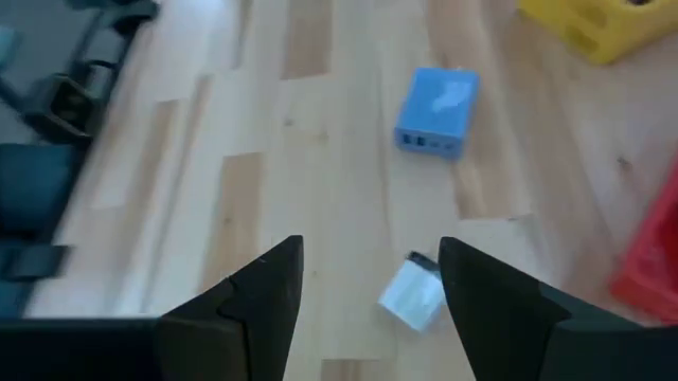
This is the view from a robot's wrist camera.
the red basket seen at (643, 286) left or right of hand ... Right
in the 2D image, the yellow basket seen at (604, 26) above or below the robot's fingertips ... Above
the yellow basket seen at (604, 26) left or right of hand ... Right
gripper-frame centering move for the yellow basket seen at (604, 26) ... 156 millimetres right, 78 millimetres up
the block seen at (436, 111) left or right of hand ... Right
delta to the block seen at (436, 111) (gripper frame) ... 53 millimetres right, 26 millimetres up, 133 millimetres forward
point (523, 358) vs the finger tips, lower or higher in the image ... Lower
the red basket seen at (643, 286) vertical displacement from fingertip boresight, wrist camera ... 24 millimetres down
